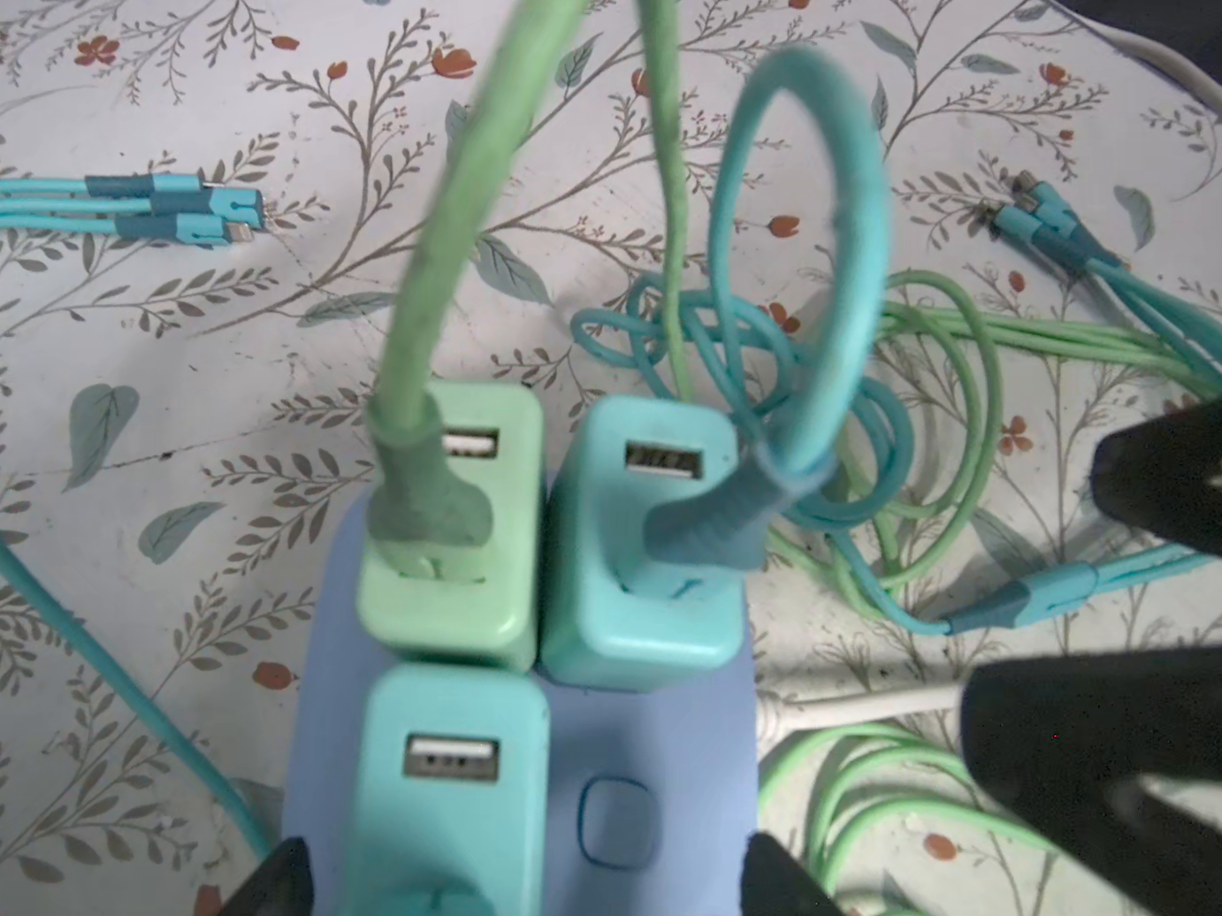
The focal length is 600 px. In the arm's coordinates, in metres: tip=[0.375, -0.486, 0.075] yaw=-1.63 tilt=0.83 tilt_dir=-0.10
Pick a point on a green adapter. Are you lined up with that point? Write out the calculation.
Green adapter: pixel (502, 598)
Spot straight below the gripper: (519, 873)
Gap right in the image ≈ -0.003 m
Gap up in the image ≈ 0.036 m
Image right, in the arm's axes = (cos(yaw), sin(yaw)) = (cos(-1.63), sin(-1.63)) = (-0.059, -0.998)
Image up, in the arm's axes = (-sin(yaw), cos(yaw)) = (0.998, -0.059)
Move = gap right × image right + gap up × image up = -0.003 × (-0.059, -0.998) + 0.036 × (0.998, -0.059) = (0.036, 0.001) m
New position = tip + move = (0.375, -0.486) + (0.036, 0.001) = (0.411, -0.485) m
Distance to move = √(0.036² + 0.001²) = 0.036 m
Lined up (within 0.02 m)? 0.036 ≥ 0.02, so no
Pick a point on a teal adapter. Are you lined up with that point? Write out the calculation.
Teal adapter: pixel (630, 615)
Spot straight below the gripper: (519, 873)
Gap right in the image ≈ 0.015 m
Gap up in the image ≈ 0.033 m
Image right, in the arm's axes = (cos(yaw), sin(yaw)) = (cos(-1.63), sin(-1.63)) = (-0.059, -0.998)
Image up, in the arm's axes = (-sin(yaw), cos(yaw)) = (0.998, -0.059)
Move = gap right × image right + gap up × image up = 0.015 × (-0.059, -0.998) + 0.033 × (0.998, -0.059) = (0.032, -0.017) m
New position = tip + move = (0.375, -0.486) + (0.032, -0.017) = (0.407, -0.503) m
Distance to move = √(0.032² + (-0.017)²) = 0.036 m
Lined up (within 0.02 m)? 0.036 ≥ 0.02, so no
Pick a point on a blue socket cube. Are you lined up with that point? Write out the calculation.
Blue socket cube: pixel (648, 726)
Spot straight below the gripper: (519, 873)
Gap right in the image ≈ 0.029 m
Gap up in the image ≈ 0.023 m
Image right, in the arm's axes = (cos(yaw), sin(yaw)) = (cos(-1.63), sin(-1.63)) = (-0.059, -0.998)
Image up, in the arm's axes = (-sin(yaw), cos(yaw)) = (0.998, -0.059)
Move = gap right × image right + gap up × image up = 0.029 × (-0.059, -0.998) + 0.023 × (0.998, -0.059) = (0.021, -0.030) m
New position = tip + move = (0.375, -0.486) + (0.021, -0.030) = (0.396, -0.516) m
Distance to move = √(0.021² + (-0.030)²) = 0.037 m
Lined up (within 0.02 m)? 0.037 ≥ 0.02, so no
